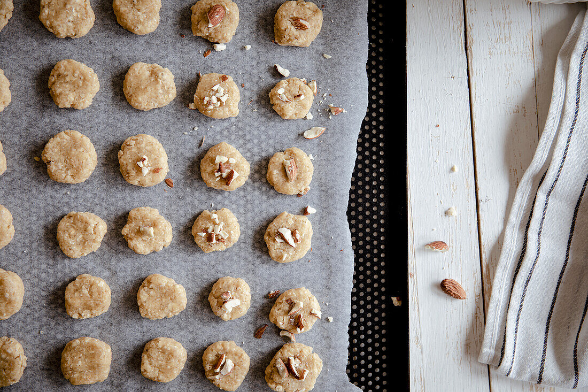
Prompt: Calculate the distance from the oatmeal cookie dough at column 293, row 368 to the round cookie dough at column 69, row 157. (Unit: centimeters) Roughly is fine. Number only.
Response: 24

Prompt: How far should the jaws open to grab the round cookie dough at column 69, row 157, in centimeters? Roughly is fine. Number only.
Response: 4

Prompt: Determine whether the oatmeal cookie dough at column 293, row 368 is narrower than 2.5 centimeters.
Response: No.

